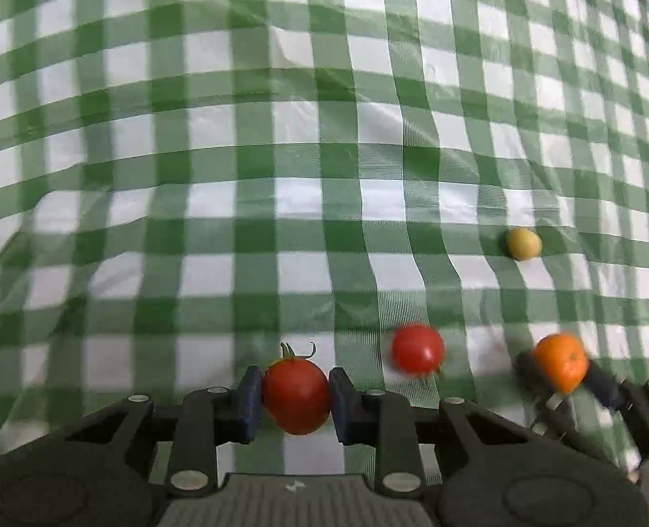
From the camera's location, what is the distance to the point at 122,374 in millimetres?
180

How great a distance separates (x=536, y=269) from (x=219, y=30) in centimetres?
30.2

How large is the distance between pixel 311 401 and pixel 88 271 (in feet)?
0.585

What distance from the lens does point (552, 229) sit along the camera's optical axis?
26.9 cm

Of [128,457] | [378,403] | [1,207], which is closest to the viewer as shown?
[128,457]

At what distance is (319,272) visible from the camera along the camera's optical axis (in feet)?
0.758

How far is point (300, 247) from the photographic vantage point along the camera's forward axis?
0.781ft

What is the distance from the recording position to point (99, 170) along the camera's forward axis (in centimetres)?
23.3

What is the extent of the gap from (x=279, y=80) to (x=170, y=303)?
0.560 feet

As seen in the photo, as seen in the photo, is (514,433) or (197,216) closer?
(514,433)

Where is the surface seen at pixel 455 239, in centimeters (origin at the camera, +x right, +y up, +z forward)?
(9.8, 1.9, 25.9)

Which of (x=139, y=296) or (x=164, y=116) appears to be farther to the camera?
(x=164, y=116)

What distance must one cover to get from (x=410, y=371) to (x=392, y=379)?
0.042 feet

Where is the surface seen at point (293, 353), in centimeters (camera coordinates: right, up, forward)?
(-1.7, -5.1, 20.2)

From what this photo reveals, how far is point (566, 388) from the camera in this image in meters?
0.170

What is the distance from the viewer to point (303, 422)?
129 mm

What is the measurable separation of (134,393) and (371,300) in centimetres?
15.5

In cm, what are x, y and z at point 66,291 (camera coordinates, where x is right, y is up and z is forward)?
(-17.0, -1.6, 19.5)

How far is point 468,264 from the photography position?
9.87 inches

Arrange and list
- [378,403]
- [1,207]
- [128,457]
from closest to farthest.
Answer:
[128,457] < [378,403] < [1,207]

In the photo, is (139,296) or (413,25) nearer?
(139,296)

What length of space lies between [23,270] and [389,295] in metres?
0.258

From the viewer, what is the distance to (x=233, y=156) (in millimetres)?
250
